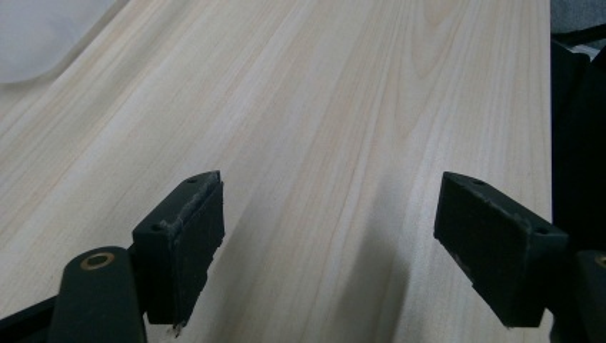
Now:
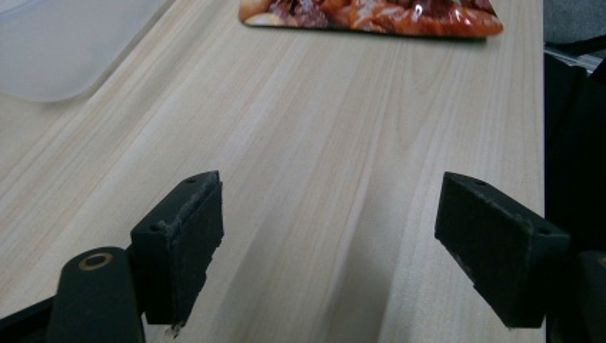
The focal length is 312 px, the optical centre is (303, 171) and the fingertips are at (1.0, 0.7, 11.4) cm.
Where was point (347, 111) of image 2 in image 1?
[341, 96]
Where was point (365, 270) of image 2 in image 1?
[359, 271]
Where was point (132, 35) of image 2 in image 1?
[102, 10]
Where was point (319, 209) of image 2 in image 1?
[309, 203]
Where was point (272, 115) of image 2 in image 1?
[259, 100]
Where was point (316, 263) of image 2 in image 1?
[306, 263]
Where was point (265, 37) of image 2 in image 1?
[252, 15]
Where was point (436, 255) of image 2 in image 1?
[436, 253]
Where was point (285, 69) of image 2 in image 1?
[274, 50]
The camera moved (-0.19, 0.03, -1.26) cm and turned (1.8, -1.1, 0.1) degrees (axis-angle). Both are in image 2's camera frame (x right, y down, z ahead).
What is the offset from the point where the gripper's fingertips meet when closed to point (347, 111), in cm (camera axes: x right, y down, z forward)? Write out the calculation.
Match in image 1: (341, 96)
Lens distortion: small
Without the rotation = (341, 96) rotated by (-1.8, 1.1, -0.1) degrees = (347, 106)
Disparity in y = 106 − 111 = -5 px, too small to triangulate
Depth by eye ≈ 16.2 cm
Right of the camera = (x − centre x) × depth ÷ focal length = (347 − 303) × 16.2 ÷ 312 = 2.3 cm
Down from the camera = (y − centre y) × depth ÷ focal length = (111 − 171) × 16.2 ÷ 312 = -3.1 cm
Offset = (right, down, depth) − fingertips = (2.3, -3.1, 16.2) − (1.0, 0.7, 11.4) = (1.3, -3.8, 4.8) cm
Is that point where the fingertips would close? no
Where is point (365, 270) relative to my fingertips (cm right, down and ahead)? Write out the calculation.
Match in image 1: (359, 271)
Lens distortion: small
Without the rotation = (359, 271) rotated by (-1.8, 1.1, -0.1) degrees = (366, 282)
Disparity in y = 282 − 270 = 12 px
Pixels from centre = 282 − 171 = 111 px
Depth = (focal length × move down − pixels from centre × move ahead) ÷ disparity = (312 × 0.03 − 111 × (-1.26)) ÷ 12 = (9.36 − (-139.86)) ÷ 12 = 149.22 ÷ 12 = 12.4 cm
Right of the camera = (x − centre x) × depth ÷ focal length = (365 − 303) × 12.4 ÷ 312 = 2.5 cm
Down from the camera = (y − centre y) × depth ÷ focal length = (270 − 171) × 12.4 ÷ 312 = 3.9 cm
Offset = (right, down, depth) − fingertips = (2.5, 3.9, 12.4) − (1.0, 0.7, 11.4) = (1.5, 3.2, 1.0) cm
Is that point where the fingertips would close? no
